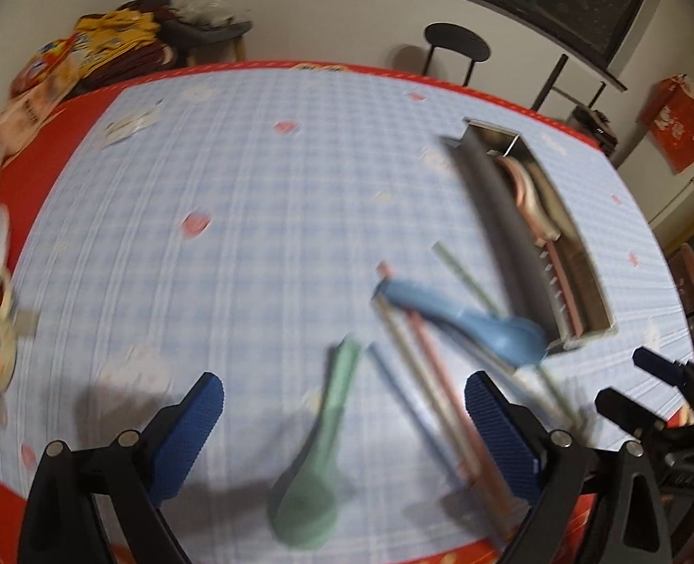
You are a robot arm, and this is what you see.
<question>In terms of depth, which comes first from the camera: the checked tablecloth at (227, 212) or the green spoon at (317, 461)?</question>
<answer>green spoon</answer>
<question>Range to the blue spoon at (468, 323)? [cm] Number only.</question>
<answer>21.4</answer>
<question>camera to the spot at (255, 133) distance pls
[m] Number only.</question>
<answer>0.302</answer>
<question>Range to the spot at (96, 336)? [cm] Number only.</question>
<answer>17.5</answer>
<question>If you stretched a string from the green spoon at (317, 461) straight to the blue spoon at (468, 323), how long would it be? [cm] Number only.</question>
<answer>14.4</answer>
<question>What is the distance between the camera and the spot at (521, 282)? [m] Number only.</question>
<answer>0.257</answer>
